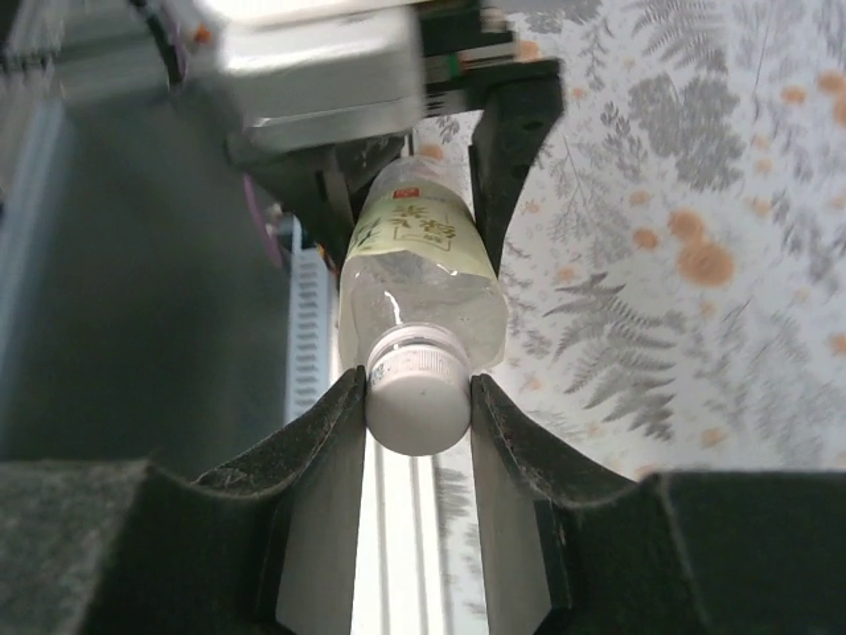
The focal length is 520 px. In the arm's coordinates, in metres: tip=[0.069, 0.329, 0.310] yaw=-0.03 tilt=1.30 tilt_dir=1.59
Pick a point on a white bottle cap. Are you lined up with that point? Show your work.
White bottle cap: pixel (418, 393)
Spot straight below the gripper: (419, 382)
Gap right in the image: about 0.004 m
Gap up in the image: about -0.011 m
Image right, in the arm's axes = (cos(yaw), sin(yaw)) = (cos(-0.03), sin(-0.03)) = (1.000, -0.030)
Image up, in the arm's axes = (-sin(yaw), cos(yaw)) = (0.030, 1.000)
Move = gap right * image right + gap up * image up = 0.004 * (1.000, -0.030) + (-0.011) * (0.030, 1.000) = (0.004, -0.011) m
Goal = tip + move = (0.069, 0.329) + (0.004, -0.011) = (0.073, 0.318) m
Length of the move = sqrt(0.004^2 + (-0.011)^2) = 0.012 m
Lined up (within 0.02 m)? 0.012 < 0.02, so yes
